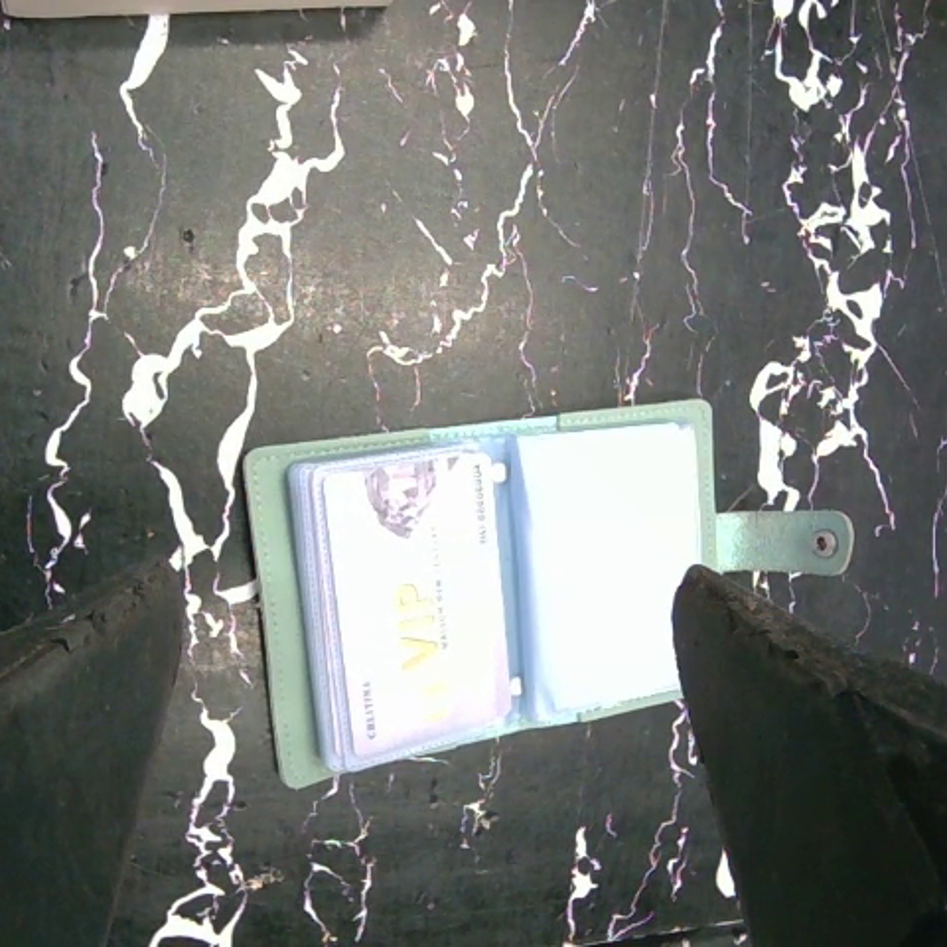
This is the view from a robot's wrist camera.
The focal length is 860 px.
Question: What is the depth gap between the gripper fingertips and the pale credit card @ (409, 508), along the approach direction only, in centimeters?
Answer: The pale credit card @ (409, 508) is 7.5 cm ahead.

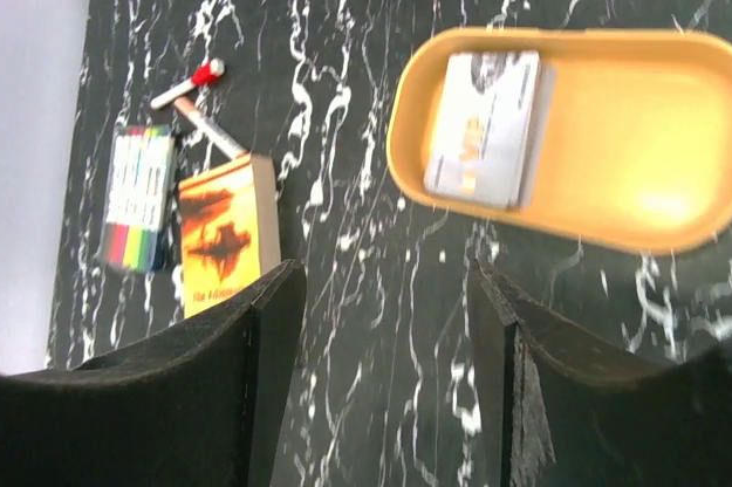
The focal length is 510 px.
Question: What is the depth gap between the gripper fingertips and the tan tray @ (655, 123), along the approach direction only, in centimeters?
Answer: The tan tray @ (655, 123) is 12.0 cm ahead.

